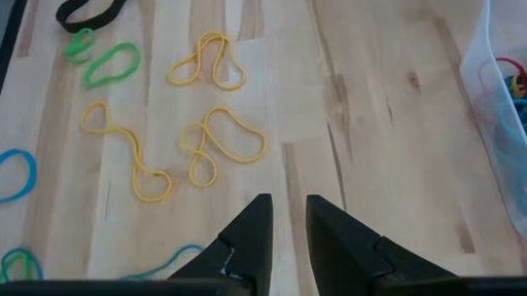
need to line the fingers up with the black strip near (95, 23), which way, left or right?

Left

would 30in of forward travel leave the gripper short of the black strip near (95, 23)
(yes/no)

No

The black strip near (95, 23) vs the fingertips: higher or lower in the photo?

Higher

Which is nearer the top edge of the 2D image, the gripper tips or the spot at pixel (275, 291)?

The gripper tips

